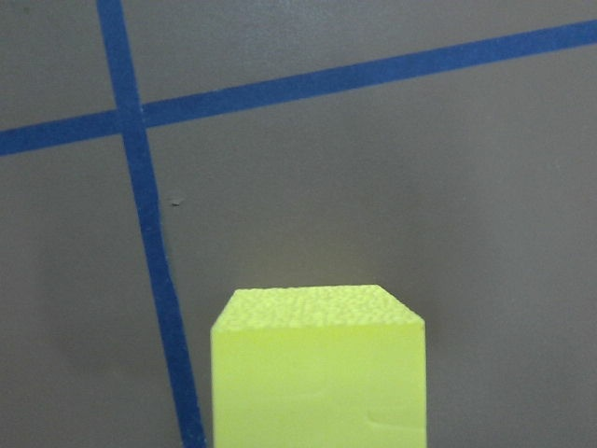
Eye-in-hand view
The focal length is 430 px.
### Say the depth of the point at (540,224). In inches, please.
7.3in

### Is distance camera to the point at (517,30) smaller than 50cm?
yes

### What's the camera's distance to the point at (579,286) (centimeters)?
18.7cm

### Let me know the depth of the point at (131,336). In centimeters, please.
18.0cm

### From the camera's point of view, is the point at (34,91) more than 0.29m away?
no

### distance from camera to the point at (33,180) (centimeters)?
17.7cm

